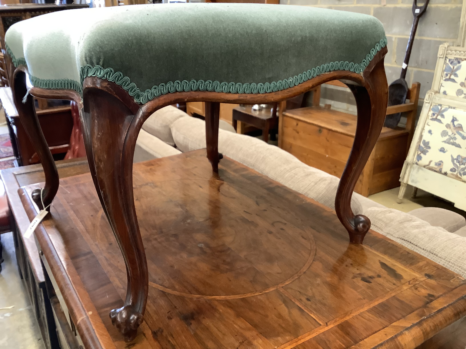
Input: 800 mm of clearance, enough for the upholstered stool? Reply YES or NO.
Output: YES.
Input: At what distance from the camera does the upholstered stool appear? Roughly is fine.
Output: Roughly 861 mm.
